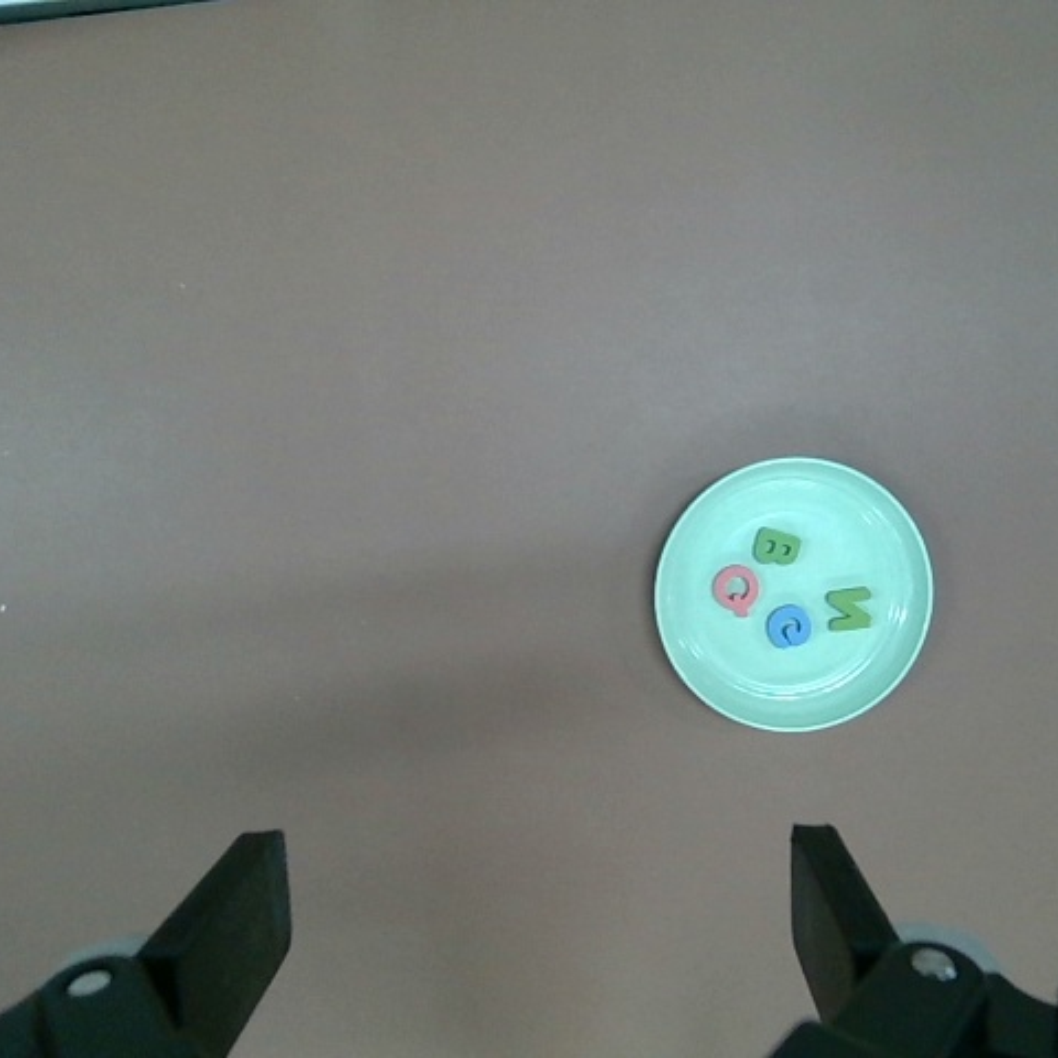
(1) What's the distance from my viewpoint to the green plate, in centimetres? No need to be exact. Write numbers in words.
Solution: sixty-three centimetres
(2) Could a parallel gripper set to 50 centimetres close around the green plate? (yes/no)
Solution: yes
